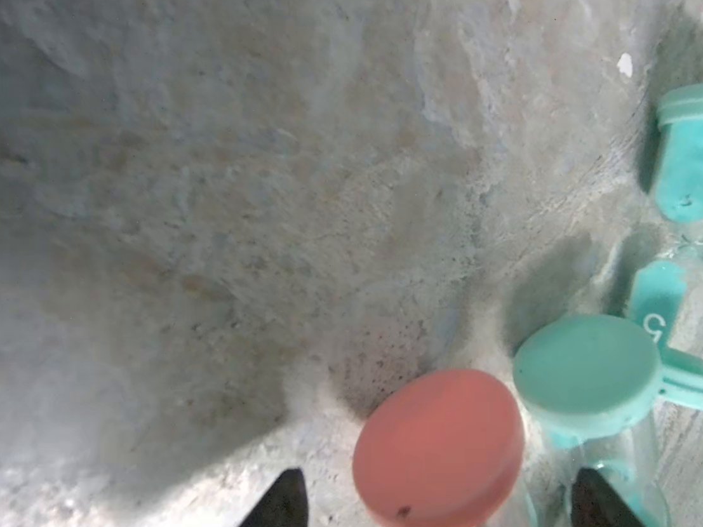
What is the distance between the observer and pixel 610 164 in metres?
0.143

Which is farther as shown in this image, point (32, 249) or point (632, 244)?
point (632, 244)

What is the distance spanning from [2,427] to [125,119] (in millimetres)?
63

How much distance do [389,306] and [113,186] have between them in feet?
0.230

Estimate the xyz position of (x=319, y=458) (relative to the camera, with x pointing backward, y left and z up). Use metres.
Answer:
(-0.128, 0.008, -0.051)

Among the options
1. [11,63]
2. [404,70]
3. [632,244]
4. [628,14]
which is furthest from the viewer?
[632,244]

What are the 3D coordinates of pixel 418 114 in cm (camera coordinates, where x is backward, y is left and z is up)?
(-11.6, -1.9, 3.9)

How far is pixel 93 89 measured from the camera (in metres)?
0.095

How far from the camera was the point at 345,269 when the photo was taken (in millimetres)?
119

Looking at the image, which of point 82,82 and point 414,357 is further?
point 414,357

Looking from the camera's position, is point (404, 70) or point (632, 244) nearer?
point (404, 70)

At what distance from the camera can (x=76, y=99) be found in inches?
3.74

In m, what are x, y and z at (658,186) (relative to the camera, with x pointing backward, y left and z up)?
(-0.139, -0.114, 0.027)

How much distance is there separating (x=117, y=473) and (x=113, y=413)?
0.014m

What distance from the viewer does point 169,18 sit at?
3.79 inches

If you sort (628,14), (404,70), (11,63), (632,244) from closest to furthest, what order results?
(11,63), (404,70), (628,14), (632,244)

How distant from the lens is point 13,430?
10.4 centimetres

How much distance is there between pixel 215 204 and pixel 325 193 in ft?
0.083

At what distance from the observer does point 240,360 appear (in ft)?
0.377

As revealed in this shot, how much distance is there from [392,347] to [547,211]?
0.226 feet

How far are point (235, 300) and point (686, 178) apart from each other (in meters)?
0.155

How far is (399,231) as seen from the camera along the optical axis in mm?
122

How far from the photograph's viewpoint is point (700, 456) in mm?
205
